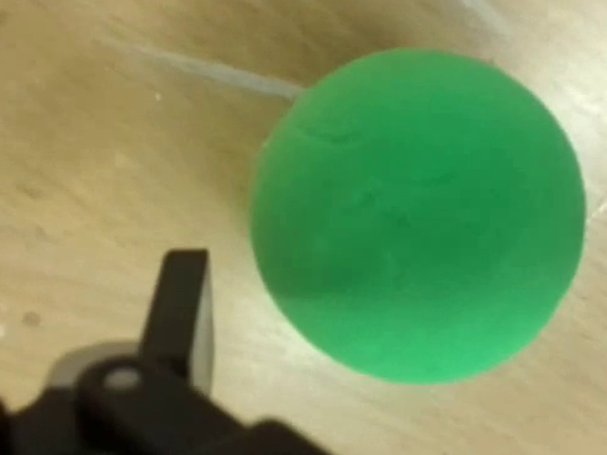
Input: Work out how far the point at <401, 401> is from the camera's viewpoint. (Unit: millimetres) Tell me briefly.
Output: From where the picture was taken, the point at <401, 401> is about 221 mm away.
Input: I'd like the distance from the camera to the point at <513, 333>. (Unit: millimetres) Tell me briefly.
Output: Seen from the camera, the point at <513, 333> lies at a depth of 154 mm.
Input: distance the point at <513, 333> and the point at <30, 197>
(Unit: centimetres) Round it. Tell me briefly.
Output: The real-world distance between the point at <513, 333> and the point at <30, 197> is approximately 10 cm.
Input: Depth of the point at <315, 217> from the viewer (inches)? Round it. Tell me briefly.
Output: Looking through the camera, the point at <315, 217> is about 6 in away.
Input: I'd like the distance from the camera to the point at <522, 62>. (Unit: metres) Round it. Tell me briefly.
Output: The point at <522, 62> lies at roughly 0.20 m from the camera.
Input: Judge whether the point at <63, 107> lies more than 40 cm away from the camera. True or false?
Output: False
